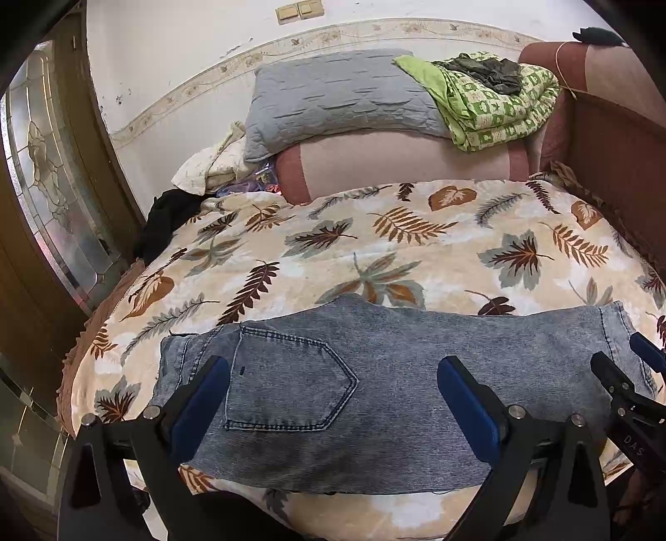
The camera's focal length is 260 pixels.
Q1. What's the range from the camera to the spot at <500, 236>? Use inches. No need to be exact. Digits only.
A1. 16

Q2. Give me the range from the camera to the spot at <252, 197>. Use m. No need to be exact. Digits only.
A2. 0.72

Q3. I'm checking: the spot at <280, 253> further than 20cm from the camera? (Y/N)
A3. Y.

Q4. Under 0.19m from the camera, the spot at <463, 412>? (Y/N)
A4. Y.

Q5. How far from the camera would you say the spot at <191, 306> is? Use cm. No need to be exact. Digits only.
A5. 43

